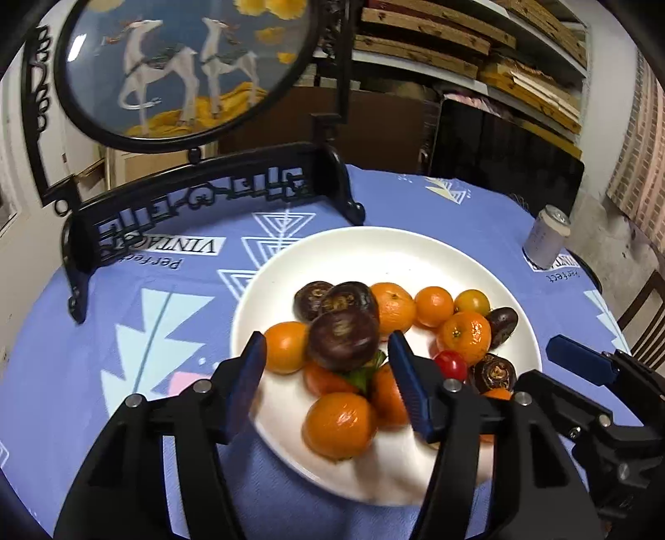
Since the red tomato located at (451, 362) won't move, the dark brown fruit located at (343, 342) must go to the right in the image to meet it.
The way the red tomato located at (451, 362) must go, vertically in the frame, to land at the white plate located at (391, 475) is down.
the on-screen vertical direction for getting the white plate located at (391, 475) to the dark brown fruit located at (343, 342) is up
